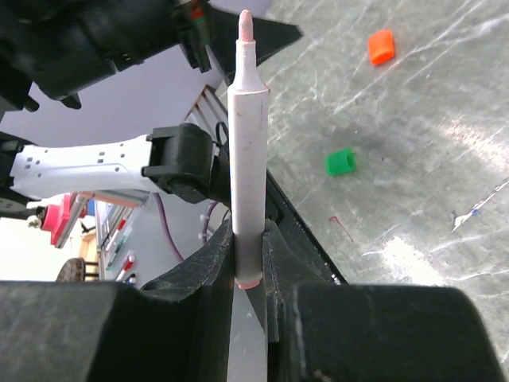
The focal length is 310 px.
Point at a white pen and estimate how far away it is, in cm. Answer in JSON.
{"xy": [248, 91], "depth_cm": 9.6}
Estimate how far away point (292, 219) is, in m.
0.393
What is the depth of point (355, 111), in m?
0.368
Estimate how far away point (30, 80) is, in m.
0.241
